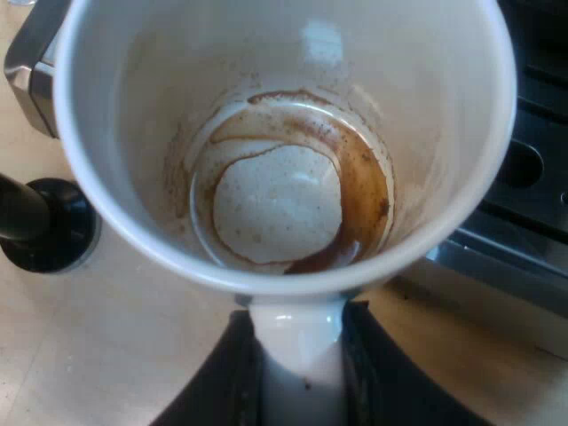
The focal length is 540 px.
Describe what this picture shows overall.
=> A white cup with brown residue around its inside bottom is seen from above, held close to the camera by dark gripper fingers. Behind it is a light tan surface with a black, round-based object on the left. A dark slotted tray with a metallic edge is on the right.
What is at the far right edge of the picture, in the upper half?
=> It is a dark slotted tray or grate with a metallic edge.
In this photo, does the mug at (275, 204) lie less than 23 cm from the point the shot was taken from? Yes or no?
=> Yes.
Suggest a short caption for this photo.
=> Stained white cup in a gripper
